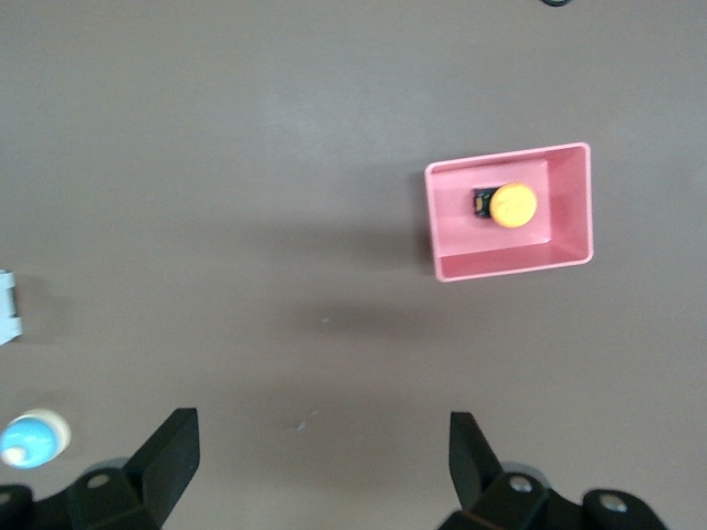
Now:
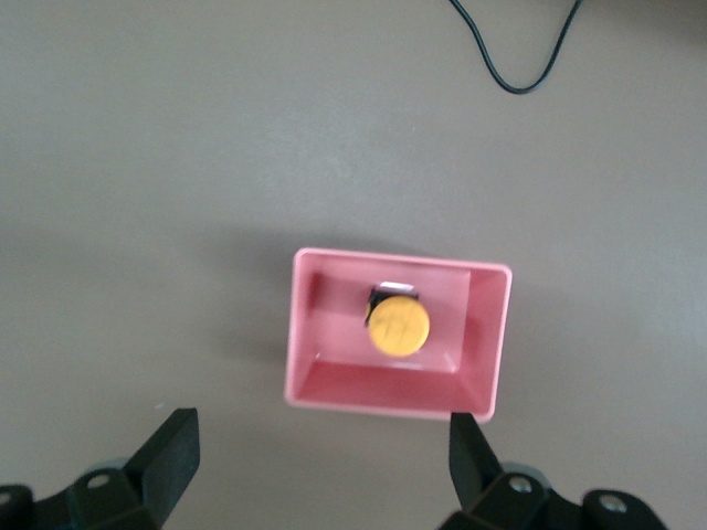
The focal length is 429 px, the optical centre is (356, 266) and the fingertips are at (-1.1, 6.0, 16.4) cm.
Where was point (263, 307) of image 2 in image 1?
[393, 224]
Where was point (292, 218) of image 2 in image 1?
[399, 150]
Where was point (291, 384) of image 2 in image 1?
[440, 268]
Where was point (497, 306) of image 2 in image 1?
[581, 176]
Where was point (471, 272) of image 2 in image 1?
[548, 159]
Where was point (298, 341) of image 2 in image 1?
[438, 235]
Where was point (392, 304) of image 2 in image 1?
[506, 189]
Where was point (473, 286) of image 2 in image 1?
[552, 170]
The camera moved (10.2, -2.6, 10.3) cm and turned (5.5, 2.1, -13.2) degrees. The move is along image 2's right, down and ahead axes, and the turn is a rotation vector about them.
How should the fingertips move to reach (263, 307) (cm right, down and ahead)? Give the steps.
In image 1: (393, 224)
Lens distortion: small
Corrected for the turn = (393, 224) rotated by (-5.5, -2.1, 13.2) degrees = (381, 273)
Disparity in x = 381 - 263 = 118 px
Pixels from centre = 381 - 356 = 25 px
Depth = (focal length × move right - pixels from centre × move ahead) / disparity = (429 × 10.2 - 25 × 10.3) / 118 = (4375.8 - 257.5) / 118 = 4118.3 / 118 = 34.9 cm
Right of the camera = (x - centre x) × depth / focal length = (263 - 356) × 34.9 / 429 = -7.6 cm
Down from the camera = (y - centre y) × depth / focal length = (307 - 266) × 34.9 / 429 = 3.3 cm
From the fingertips = (right, down, depth) - fingertips = (-7.6, 3.3, 34.9) - (-1.1, 6.0, 16.4) = (-6.5, -2.7, 18.5) cm
Would closing now pinch that exact spot? no
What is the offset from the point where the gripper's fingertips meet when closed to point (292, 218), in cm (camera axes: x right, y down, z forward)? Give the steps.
In image 1: (399, 150)
Lens distortion: small
Corrected for the turn = (399, 150) rotated by (-5.5, -2.1, 13.2) degrees = (403, 204)
Disparity in x = 403 - 292 = 111 px
Pixels from centre = 403 - 356 = 47 px
Depth = (focal length × move right - pixels from centre × move ahead) / disparity = (429 × 10.2 - 47 × 10.3) / 111 = (4375.8 - 484.1) / 111 = 3891.7 / 111 = 35.1 cm
Right of the camera = (x - centre x) × depth / focal length = (292 - 356) × 35.1 / 429 = -5.2 cm
Down from the camera = (y - centre y) × depth / focal length = (218 - 266) × 35.1 / 429 = -3.9 cm
From the fingertips = (right, down, depth) - fingertips = (-5.2, -3.9, 35.1) - (-1.1, 6.0, 16.4) = (-4.1, -9.9, 18.7) cm
Would closing now pinch that exact spot? no
